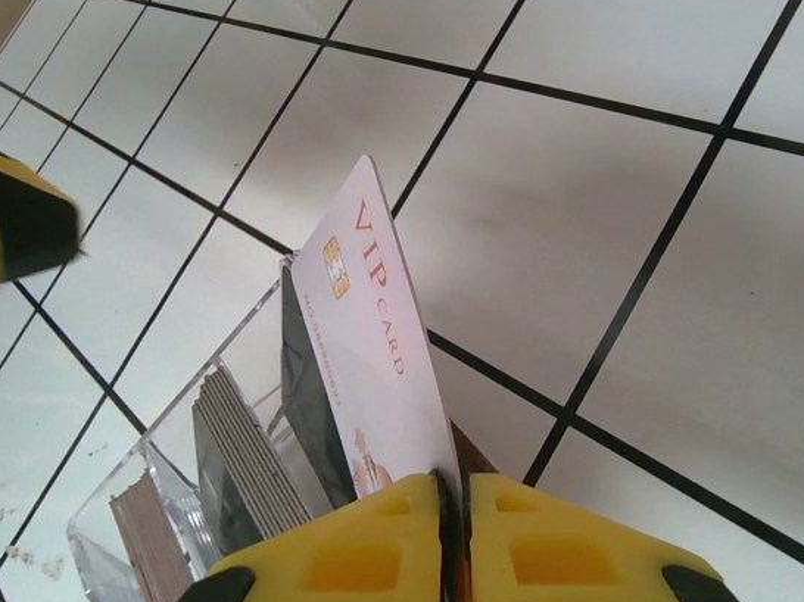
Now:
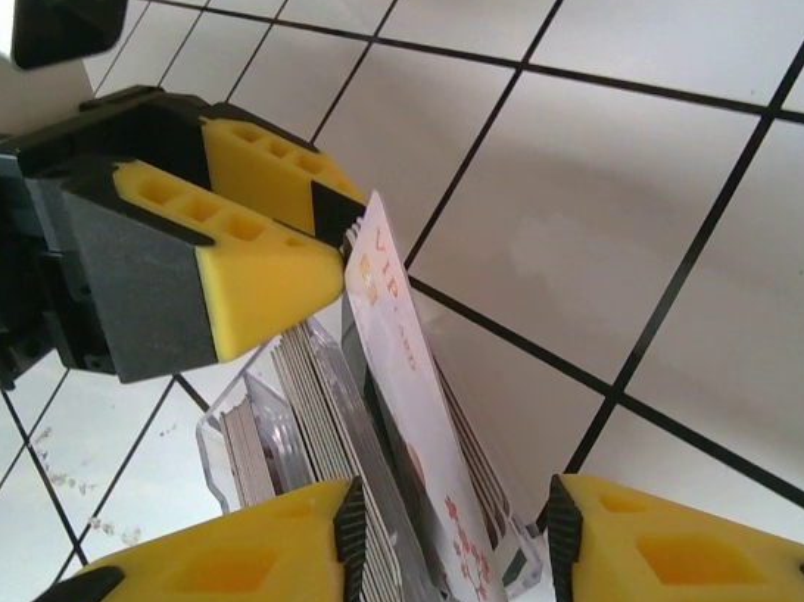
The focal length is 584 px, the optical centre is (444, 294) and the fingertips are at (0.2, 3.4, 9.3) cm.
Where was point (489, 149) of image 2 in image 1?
[443, 157]
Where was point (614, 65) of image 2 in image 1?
[570, 79]
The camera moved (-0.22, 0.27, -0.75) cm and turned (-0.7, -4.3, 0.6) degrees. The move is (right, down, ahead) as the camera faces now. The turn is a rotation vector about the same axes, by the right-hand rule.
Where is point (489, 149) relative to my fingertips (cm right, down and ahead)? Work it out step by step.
In image 1: (443, 157)
Lens distortion: small
With the camera's turn undone = (443, 157) rotated by (0.7, 4.3, -0.6) degrees = (485, 149)
Disparity in x = 485 − 489 = -4 px, too small to triangulate
Depth by eye ≈ 23.5 cm
Right of the camera = (x − centre x) × depth ÷ focal length = (489 − 444) × 23.5 ÷ 584 = 1.8 cm
Down from the camera = (y − centre y) × depth ÷ focal length = (149 − 294) × 23.5 ÷ 584 = -5.8 cm
Offset = (right, down, depth) − fingertips = (1.8, -5.8, 23.5) − (0.2, 3.4, 9.3) = (1.6, -9.2, 14.2) cm
Between the fingers? no
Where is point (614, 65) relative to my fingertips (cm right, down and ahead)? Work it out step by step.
In image 1: (570, 79)
Lens distortion: small
With the camera's turn undone = (570, 79) rotated by (0.7, 4.3, -0.6) degrees = (615, 65)
Disparity in x = 615 − 614 = 1 px, too small to triangulate
Depth by eye ≈ 21.6 cm
Right of the camera ≈ 6.4 cm
Down from the camera ≈ -8.6 cm
Offset = (right, down, depth) − fingertips = (6.4, -8.6, 21.6) − (0.2, 3.4, 9.3) = (6.2, -12.0, 12.3) cm
Between the fingers? no
